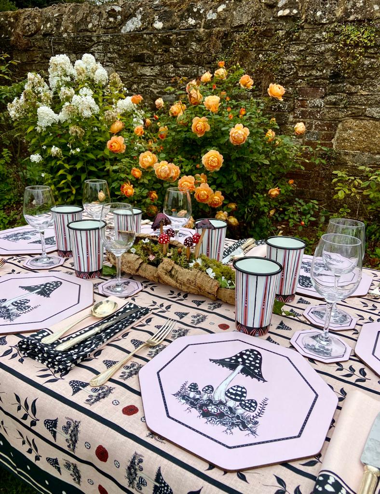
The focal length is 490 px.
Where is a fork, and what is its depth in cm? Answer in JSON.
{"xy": [122, 363], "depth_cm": 72.4}
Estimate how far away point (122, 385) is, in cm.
68.7
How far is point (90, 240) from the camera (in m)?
0.974
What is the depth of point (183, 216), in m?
1.065
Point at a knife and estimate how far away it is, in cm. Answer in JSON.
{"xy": [92, 331], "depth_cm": 78.2}
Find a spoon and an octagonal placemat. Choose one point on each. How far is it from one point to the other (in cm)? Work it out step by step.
Spoon: pixel (95, 311), depth: about 84.2 cm
Octagonal placemat: pixel (236, 399), depth: about 66.2 cm
Gap in the image plane: about 24.6 cm
Depth gap = 84.2 - 66.2 = 18.0 cm
Distance = sqrt(gap in the image plane^2 + depth gap^2) = sqrt(24.6^2 + 18.0^2) = 30.5 cm
